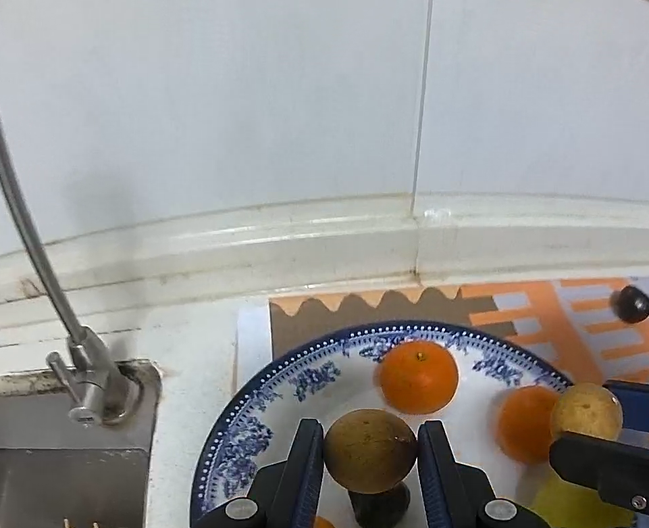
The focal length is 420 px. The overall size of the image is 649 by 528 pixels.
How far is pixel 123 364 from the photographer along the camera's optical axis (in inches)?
9.91

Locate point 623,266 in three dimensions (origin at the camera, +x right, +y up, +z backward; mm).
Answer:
(274, 7, -313)

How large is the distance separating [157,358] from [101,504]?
0.102 m

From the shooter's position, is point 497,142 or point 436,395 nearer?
point 436,395

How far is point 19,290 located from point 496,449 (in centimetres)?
35.7

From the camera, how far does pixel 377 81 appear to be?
236mm

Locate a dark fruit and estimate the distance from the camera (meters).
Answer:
[632, 302], 0.249 meters

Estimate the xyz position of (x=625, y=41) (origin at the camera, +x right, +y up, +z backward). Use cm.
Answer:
(21.0, 17.7, -21.4)

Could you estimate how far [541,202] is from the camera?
29.6cm

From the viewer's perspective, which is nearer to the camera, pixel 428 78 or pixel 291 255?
pixel 428 78

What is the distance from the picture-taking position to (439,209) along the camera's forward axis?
29.4 centimetres

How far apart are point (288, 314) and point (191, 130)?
0.440 ft

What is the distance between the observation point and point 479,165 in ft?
0.905

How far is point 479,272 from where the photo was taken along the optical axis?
1.000ft

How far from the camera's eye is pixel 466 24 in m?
0.216

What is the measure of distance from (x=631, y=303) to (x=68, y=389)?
1.231 ft

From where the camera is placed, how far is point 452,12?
0.211 m

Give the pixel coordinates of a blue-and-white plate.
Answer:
(265,428)

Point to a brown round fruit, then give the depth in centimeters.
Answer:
(369, 451), 9.6 centimeters

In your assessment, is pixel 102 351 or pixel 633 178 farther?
pixel 633 178
